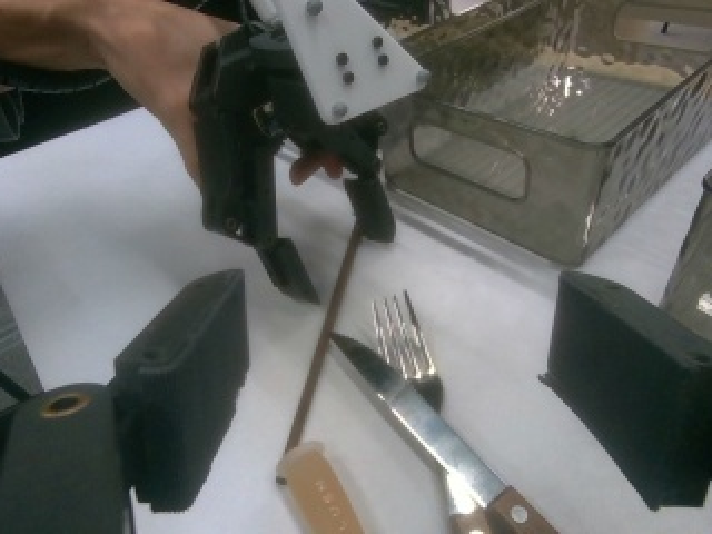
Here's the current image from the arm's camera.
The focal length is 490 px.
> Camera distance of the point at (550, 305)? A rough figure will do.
Looks like 25cm.
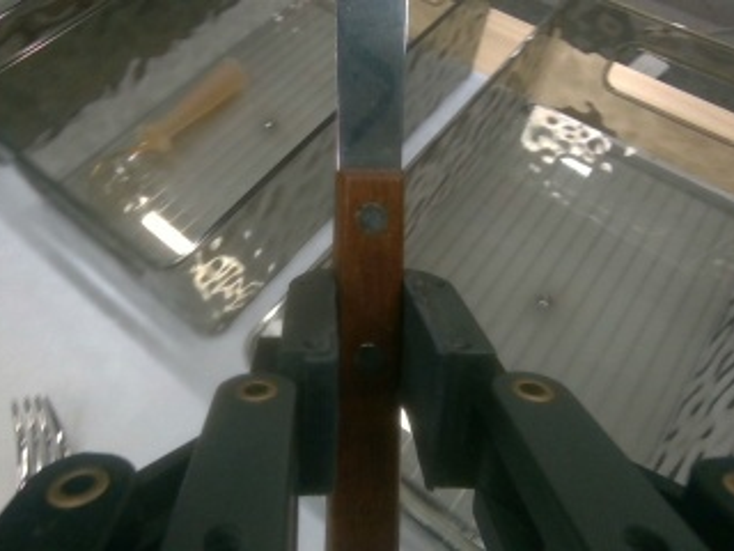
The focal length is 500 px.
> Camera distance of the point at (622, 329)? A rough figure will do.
Looks like 26cm.
